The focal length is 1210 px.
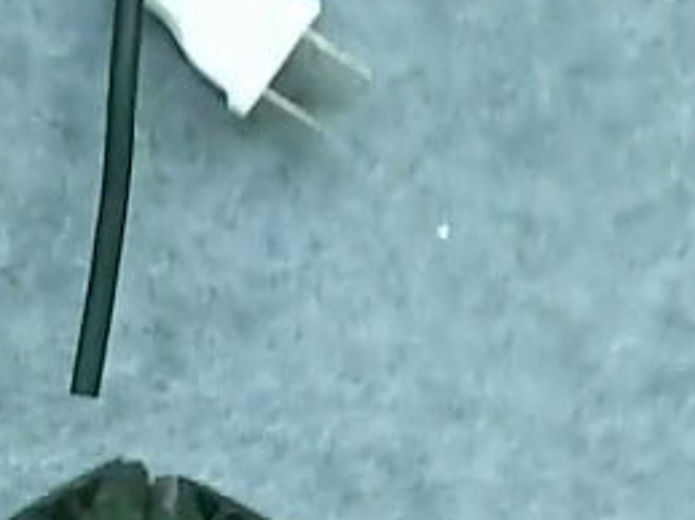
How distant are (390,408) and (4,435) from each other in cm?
7.5

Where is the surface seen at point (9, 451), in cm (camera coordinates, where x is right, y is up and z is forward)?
(-6.5, -3.7, 22.9)

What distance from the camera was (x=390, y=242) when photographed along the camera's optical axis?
0.754 feet

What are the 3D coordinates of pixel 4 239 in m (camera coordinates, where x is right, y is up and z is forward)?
(-0.064, 0.004, 0.220)

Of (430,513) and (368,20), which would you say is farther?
(430,513)

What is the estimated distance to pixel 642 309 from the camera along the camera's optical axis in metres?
0.240

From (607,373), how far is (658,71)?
0.193 ft

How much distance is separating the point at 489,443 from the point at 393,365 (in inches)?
0.99

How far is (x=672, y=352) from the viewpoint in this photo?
24.2 cm

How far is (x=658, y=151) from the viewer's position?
9.18 inches

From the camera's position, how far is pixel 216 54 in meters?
0.207

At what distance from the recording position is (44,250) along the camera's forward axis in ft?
0.727

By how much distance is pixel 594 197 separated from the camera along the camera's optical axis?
233mm

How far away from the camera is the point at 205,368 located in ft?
0.755

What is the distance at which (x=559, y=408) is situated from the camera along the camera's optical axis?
0.791ft

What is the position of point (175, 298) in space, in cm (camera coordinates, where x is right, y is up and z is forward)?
(-3.2, -0.7, 22.6)

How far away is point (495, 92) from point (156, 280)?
0.072 meters

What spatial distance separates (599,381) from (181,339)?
0.270 feet

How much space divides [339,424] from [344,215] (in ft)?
0.136
